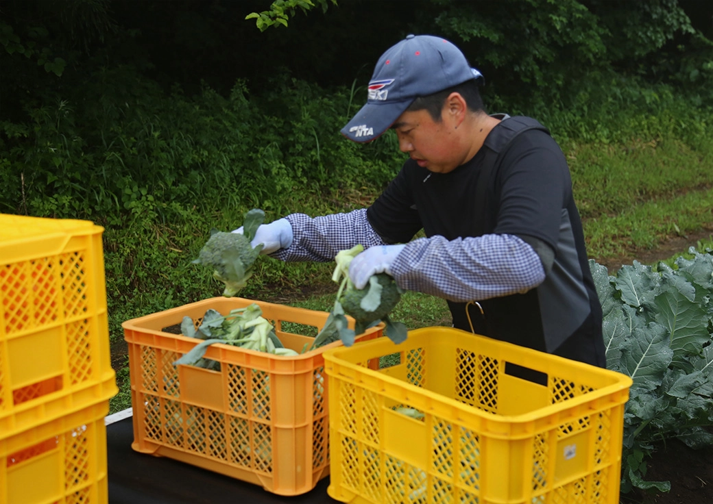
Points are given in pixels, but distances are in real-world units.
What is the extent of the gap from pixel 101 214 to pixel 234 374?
3.89 m

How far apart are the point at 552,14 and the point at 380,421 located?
777 centimetres

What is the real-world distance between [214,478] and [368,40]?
749 cm

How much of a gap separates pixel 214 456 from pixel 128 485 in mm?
253

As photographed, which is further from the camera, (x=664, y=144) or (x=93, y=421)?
(x=664, y=144)

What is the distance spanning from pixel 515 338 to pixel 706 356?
1085 mm

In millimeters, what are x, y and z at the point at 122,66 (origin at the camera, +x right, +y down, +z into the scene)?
(-2134, -1690, 6562)

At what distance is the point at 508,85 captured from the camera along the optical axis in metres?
9.56

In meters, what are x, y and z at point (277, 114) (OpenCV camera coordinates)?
(-0.81, -1.41, 7.34)

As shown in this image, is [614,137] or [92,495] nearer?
[92,495]

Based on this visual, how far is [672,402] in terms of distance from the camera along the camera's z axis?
2727 mm

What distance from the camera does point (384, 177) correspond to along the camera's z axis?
764 centimetres

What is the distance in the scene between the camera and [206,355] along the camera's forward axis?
207 cm

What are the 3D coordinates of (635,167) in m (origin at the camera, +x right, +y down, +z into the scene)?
(3.81, -1.16, 9.84)

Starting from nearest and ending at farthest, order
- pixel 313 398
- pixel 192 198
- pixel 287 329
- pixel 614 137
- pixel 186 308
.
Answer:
pixel 313 398, pixel 186 308, pixel 287 329, pixel 192 198, pixel 614 137

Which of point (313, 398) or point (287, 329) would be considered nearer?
point (313, 398)

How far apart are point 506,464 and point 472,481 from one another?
0.40 feet

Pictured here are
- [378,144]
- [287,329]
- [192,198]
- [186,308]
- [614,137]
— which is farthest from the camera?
[614,137]

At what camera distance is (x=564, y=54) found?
962 cm

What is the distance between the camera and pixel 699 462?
2.85 m

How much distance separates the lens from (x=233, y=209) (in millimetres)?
6223

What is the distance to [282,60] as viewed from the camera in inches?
322

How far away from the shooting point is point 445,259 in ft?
5.82
